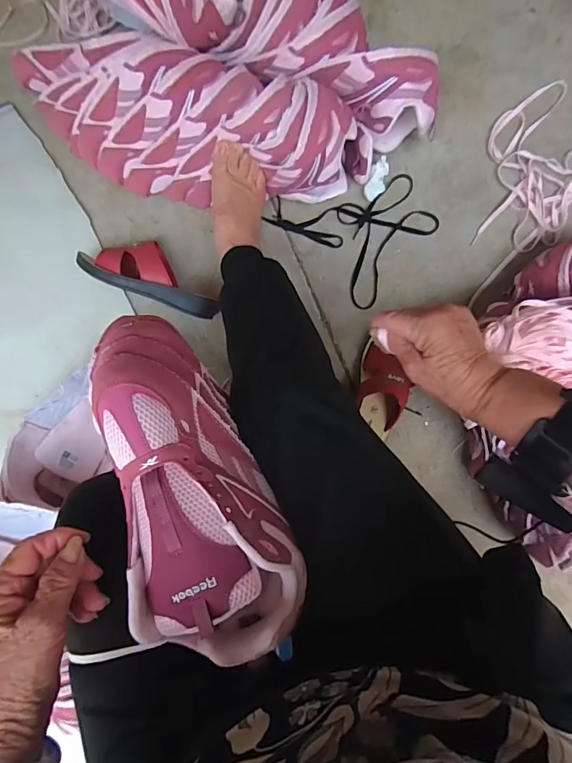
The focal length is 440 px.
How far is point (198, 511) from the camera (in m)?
0.313
